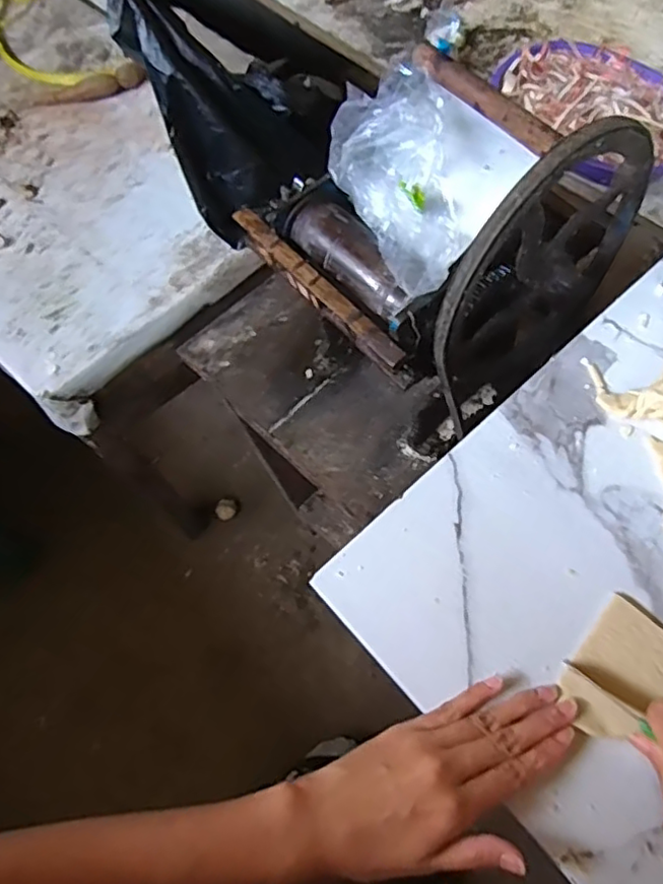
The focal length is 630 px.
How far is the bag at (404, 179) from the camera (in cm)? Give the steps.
Opposite edges: (398, 63), (429, 292)
Real size ~ 20.0 cm
Size in the image = sqrt((429 - 398)**2 + (292 - 63)**2) = 231 px
Depth = focal length * real size / size in the image = 630 * 20.0 / 231 = 54.5 cm
